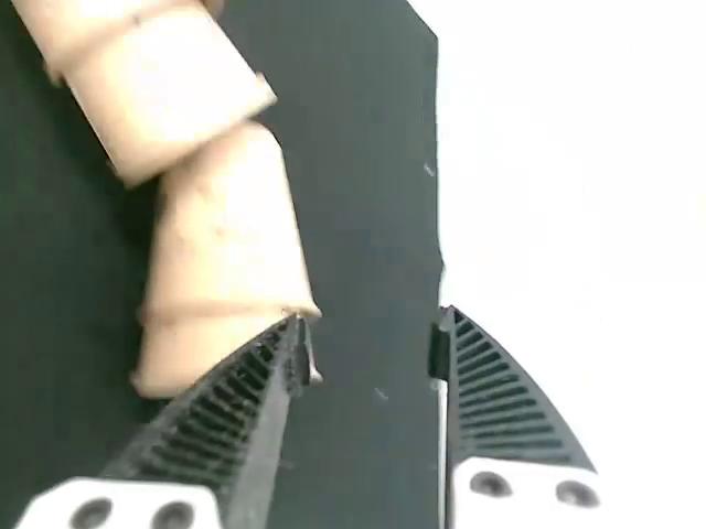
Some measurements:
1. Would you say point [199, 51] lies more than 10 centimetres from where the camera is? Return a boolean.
true
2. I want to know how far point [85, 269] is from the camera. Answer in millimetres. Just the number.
207
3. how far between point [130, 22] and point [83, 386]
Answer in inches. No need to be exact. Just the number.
6
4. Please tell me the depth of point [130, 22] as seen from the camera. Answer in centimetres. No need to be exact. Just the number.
18
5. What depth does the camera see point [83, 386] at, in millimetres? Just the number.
200
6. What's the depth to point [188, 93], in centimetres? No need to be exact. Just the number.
19
